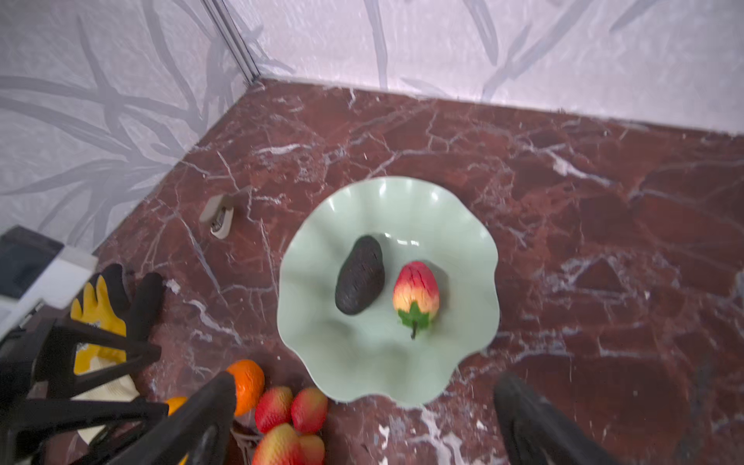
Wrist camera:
[INFO] measured depth of the red fruit near (311,401): 9.8 inches.
[INFO] the dark avocado length estimate: 3.2 inches.
[INFO] camera-to-dark avocado distance: 11.0 inches.
[INFO] true width of the pale green fruit bowl: 8.4 inches.
